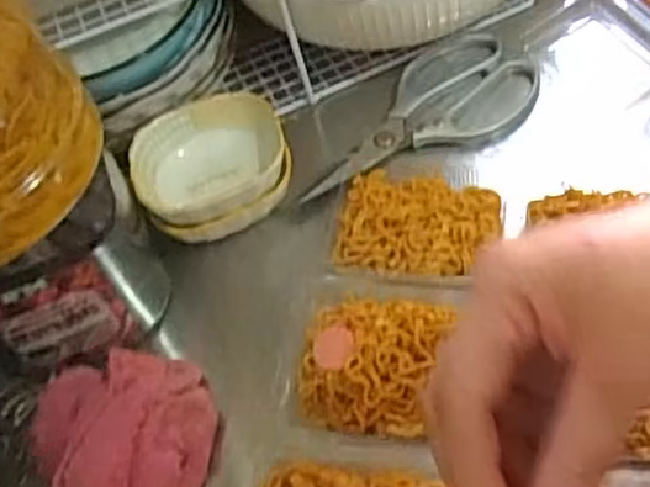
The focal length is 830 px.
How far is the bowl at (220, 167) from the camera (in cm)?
52.8
